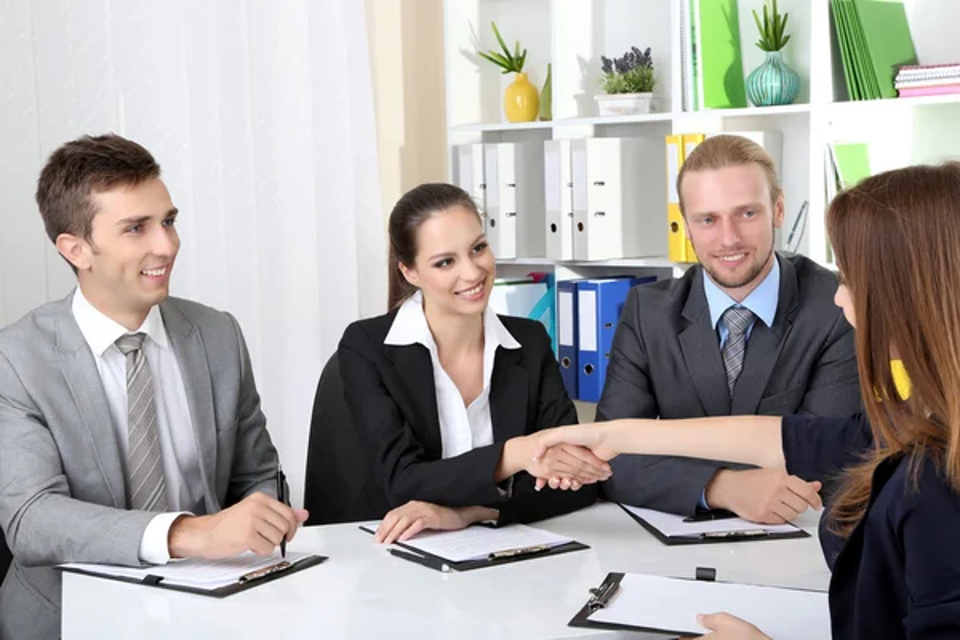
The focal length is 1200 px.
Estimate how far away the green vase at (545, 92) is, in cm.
424.6
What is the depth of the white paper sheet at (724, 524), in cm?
211.9
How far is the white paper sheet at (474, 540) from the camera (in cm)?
204.8
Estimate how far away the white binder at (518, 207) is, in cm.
406.6
